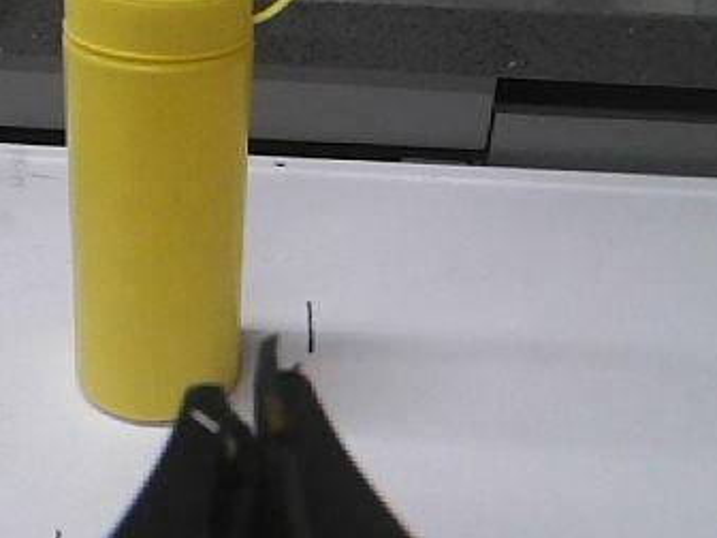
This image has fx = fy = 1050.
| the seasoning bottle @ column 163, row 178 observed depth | 32.7 cm |
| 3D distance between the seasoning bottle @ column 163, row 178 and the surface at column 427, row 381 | 15.6 cm |
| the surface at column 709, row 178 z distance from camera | 62.5 cm |
